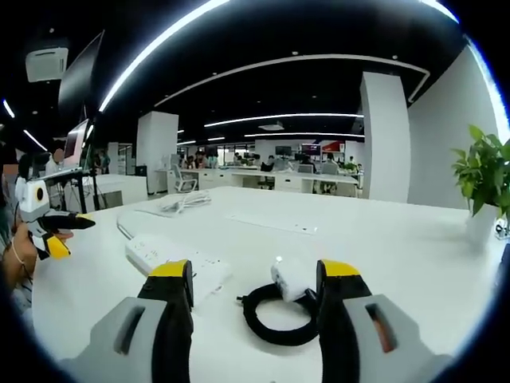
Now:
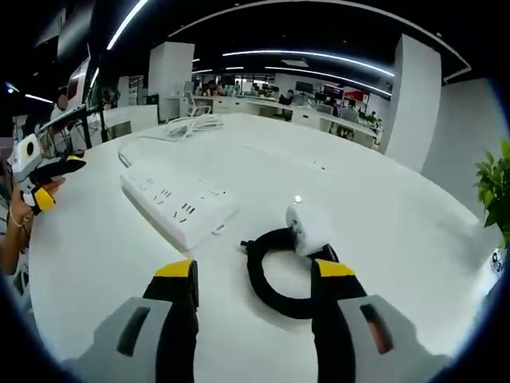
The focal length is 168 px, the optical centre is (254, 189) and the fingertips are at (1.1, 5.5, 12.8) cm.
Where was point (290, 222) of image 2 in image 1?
[274, 277]
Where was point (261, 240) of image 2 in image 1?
[253, 294]
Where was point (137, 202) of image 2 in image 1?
[143, 270]
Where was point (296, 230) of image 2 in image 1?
[279, 282]
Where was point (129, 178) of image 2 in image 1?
[134, 248]
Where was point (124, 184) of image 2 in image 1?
[129, 253]
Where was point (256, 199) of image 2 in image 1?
[246, 264]
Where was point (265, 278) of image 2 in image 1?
[258, 320]
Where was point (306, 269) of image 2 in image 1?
[294, 311]
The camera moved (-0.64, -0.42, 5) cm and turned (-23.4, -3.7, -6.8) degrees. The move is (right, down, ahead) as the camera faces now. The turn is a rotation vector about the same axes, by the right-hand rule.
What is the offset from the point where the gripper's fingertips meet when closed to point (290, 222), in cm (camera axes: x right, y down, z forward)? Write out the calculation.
Match in image 1: (274, 277)
Lens distortion: too large to triangulate
Depth ≈ 16.7 cm
Right of the camera = (x - centre x) · depth / focal length = (290 - 254) · 16.7 / 168 = 3.6 cm
Down from the camera = (y - centre y) · depth / focal length = (222 - 189) · 16.7 / 168 = 3.3 cm
Offset = (right, down, depth) - fingertips = (3.6, 3.3, 16.7) - (1.1, 5.5, 12.8) = (2.5, -2.2, 3.9) cm
Between the fingers? no
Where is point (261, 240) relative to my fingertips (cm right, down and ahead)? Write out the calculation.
Match in image 1: (253, 294)
Lens distortion: too large to triangulate
Depth ≈ 16.7 cm
Right of the camera = (x - centre x) · depth / focal length = (261 - 254) · 16.7 / 168 = 0.7 cm
Down from the camera = (y - centre y) · depth / focal length = (240 - 189) · 16.7 / 168 = 5.1 cm
Offset = (right, down, depth) - fingertips = (0.7, 5.1, 16.7) - (1.1, 5.5, 12.8) = (-0.4, -0.4, 3.9) cm
Between the fingers? no
